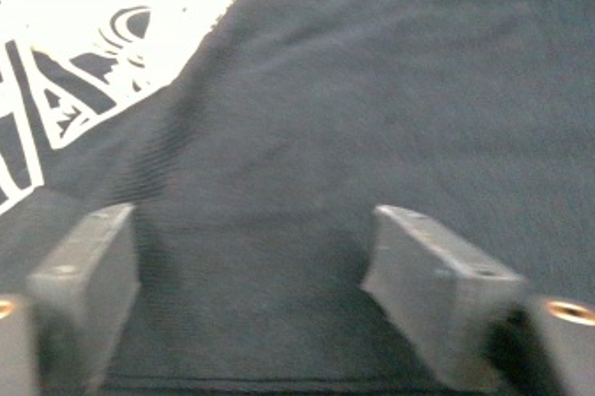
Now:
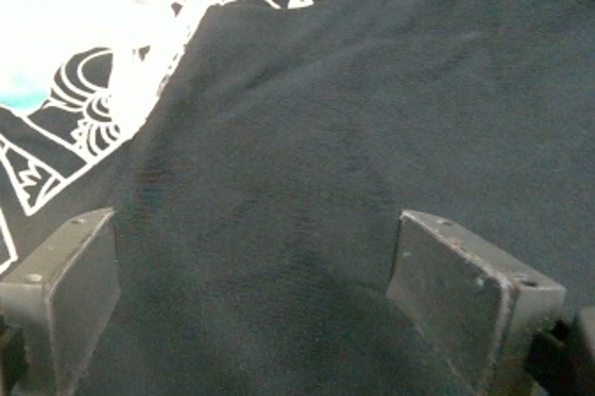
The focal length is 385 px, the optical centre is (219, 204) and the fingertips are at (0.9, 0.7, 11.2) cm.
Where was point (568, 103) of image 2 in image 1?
out of view
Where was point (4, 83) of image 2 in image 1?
[45, 34]
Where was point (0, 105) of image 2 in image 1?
[40, 50]
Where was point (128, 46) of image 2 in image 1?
[168, 6]
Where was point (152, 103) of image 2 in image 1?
[188, 54]
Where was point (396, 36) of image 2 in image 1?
[442, 3]
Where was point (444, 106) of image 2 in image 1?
[485, 72]
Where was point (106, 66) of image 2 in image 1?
[145, 21]
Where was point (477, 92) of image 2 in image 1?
[522, 60]
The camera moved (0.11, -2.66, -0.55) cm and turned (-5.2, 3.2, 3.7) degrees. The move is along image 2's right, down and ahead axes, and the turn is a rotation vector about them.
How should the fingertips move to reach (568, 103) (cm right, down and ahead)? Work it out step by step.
Match in image 1: out of view, so can't triangulate
Depth ≈ 13.3 cm
Right of the camera = (x − centre x) × depth ÷ focal length = (568 − 219) × 13.3 ÷ 385 = 12.1 cm
Down from the camera = (y − centre y) × depth ÷ focal length = (103 − 204) × 13.3 ÷ 385 = -3.5 cm
Offset = (right, down, depth) − fingertips = (12.1, -3.5, 13.3) − (0.9, 0.7, 11.2) = (11.2, -4.2, 2.1) cm
Would the fingertips close on that exact spot? no
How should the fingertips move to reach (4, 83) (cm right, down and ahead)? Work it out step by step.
Match in image 1: (45, 34)
Lens distortion: small
With the camera's turn undone = (45, 34) rotated by (5.2, -3.2, -3.7) degrees = (-3, -2)
Parallax in y = -2 − 83 = -85 px
Pixels from centre = -2 − 204 = -206 px
Depth = (focal length × move down − pixels from centre × move ahead) ÷ parallax = (385 × (-2.66) − (-206) × (-0.55)) ÷ (-85) = (-1024.1 − 113.3) ÷ (-85) = -1137.4 ÷ (-85) = 13.4 cm
Right of the camera = (x − centre x) × depth ÷ focal length = (4 − 219) × 13.4 ÷ 385 = -7.5 cm
Down from the camera = (y − centre y) × depth ÷ focal length = (83 − 204) × 13.4 ÷ 385 = -4.2 cm
Offset = (right, down, depth) − fingertips = (-7.5, -4.2, 13.4) − (0.9, 0.7, 11.2) = (-8.4, -4.9, 2.2) cm
Would the fingertips close on that exact spot? no
